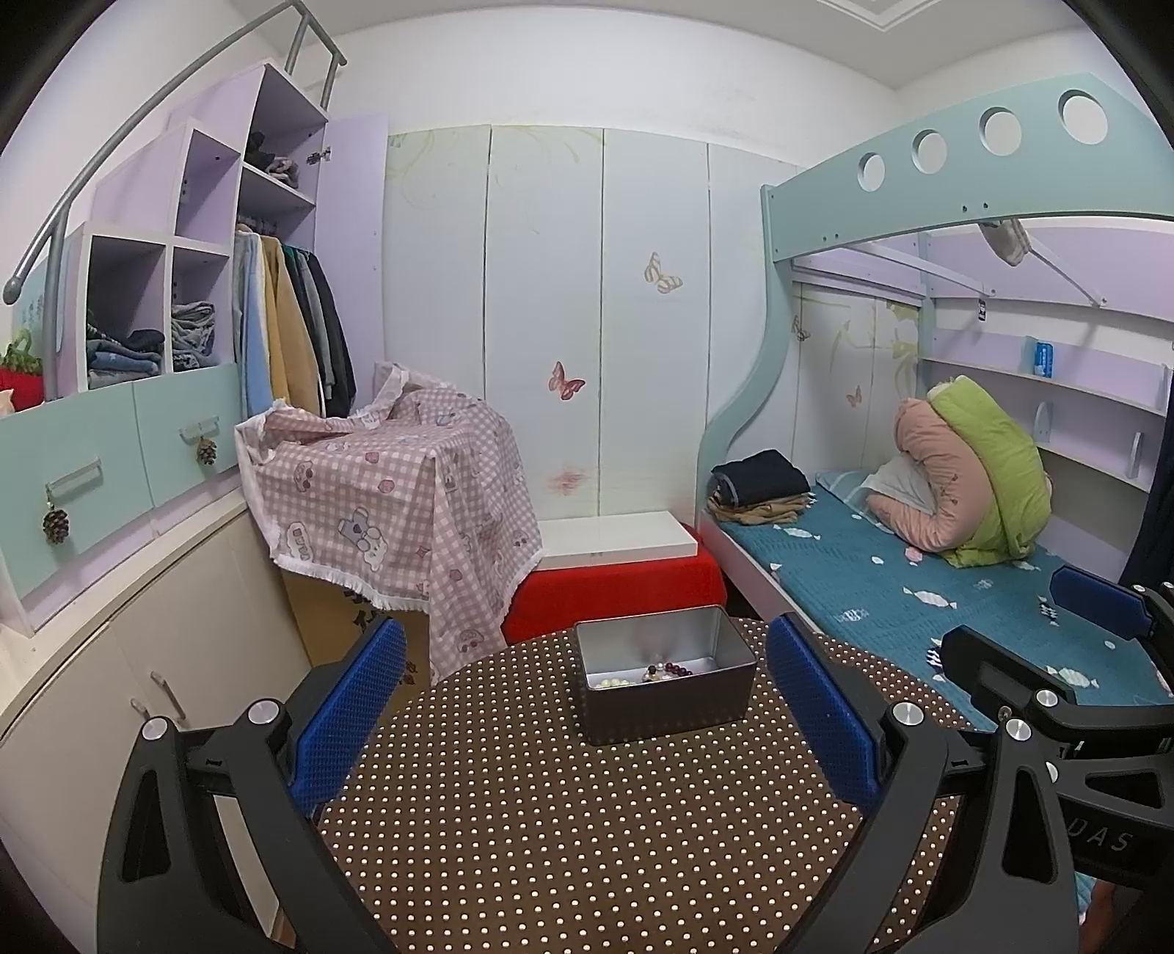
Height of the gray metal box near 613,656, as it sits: 6.7 centimeters
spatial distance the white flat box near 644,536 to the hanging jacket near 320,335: 121.9 centimeters
